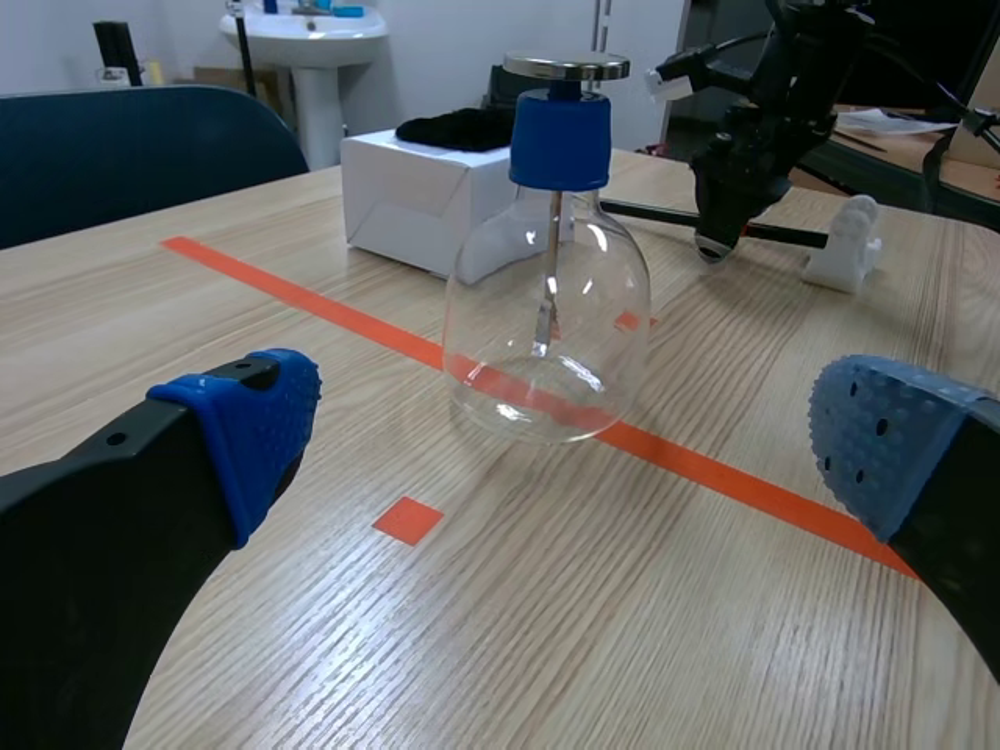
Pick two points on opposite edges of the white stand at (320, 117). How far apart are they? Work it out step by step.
Actual size ≈ 15.6 cm
Opposite edges: (297, 120), (340, 116)
Size in pixels = √((340 - 297)² + (120 - 116)²) = 43 px
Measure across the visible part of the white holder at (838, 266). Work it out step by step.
Actual size ≈ 7.0 cm
Opposite edges: (827, 286), (877, 203)
Size in pixels = √((877 - 827)² + (286 - 203)²) = 97 px
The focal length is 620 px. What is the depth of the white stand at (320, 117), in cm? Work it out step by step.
Distance = focal length · actual size / size in pixels = 620 · 15.6 / 43 = 224.9 cm
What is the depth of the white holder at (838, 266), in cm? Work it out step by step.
Distance = focal length · actual size / size in pixels = 620 · 7.0 / 97 = 44.7 cm
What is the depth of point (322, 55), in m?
2.013
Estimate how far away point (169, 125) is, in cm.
56.5
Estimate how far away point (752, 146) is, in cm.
39.5
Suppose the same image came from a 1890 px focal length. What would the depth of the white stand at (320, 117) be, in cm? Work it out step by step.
Distance = focal length · actual size / size in pixels = 1890 · 15.6 / 43 = 685.7 cm
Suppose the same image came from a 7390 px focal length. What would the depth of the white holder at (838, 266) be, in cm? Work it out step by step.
Distance = focal length · actual size / size in pixels = 7390 · 7.0 / 97 = 533.3 cm
